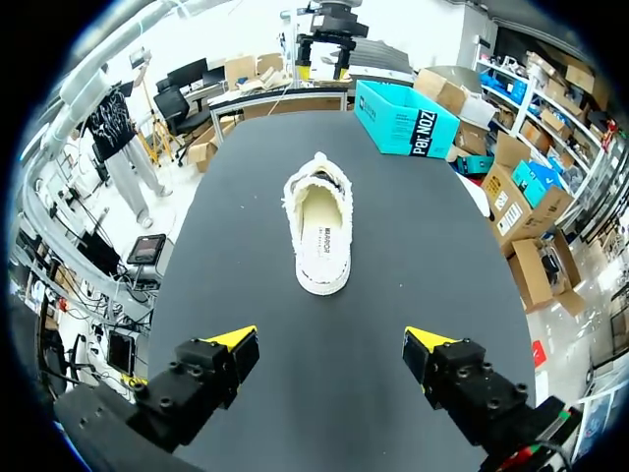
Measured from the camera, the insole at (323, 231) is 12 in away.
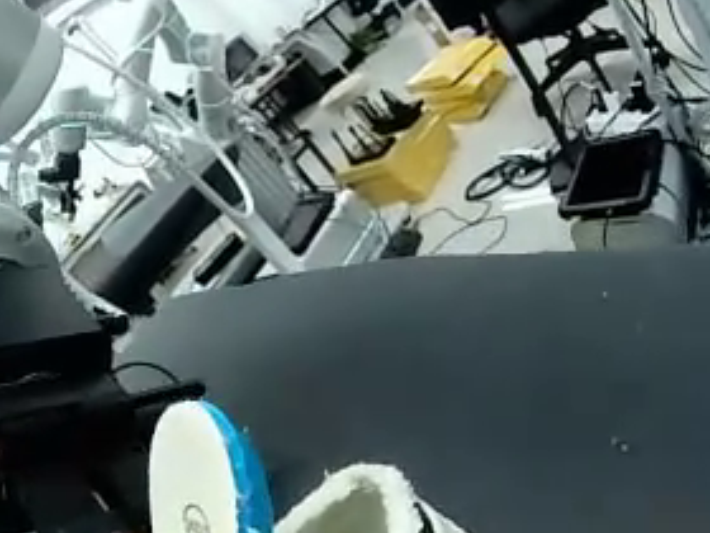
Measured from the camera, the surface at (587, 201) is 37 in away.
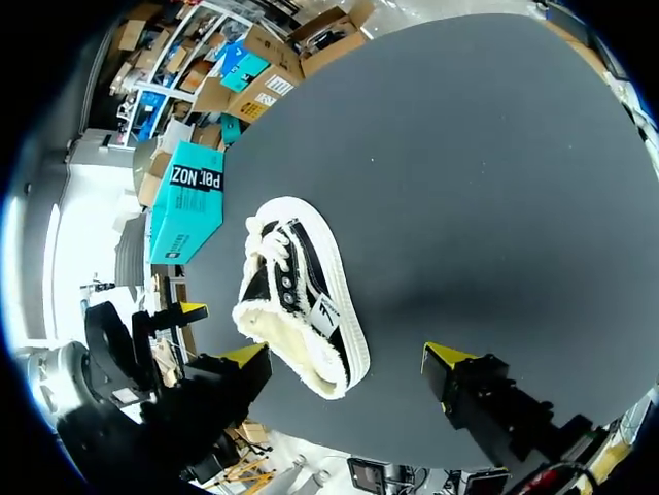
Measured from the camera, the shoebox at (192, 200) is 15 in away.
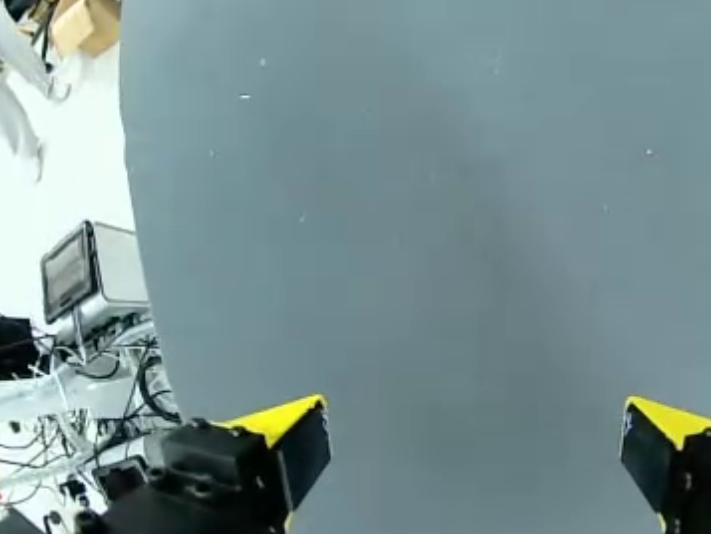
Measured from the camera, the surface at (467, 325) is 10 in away.
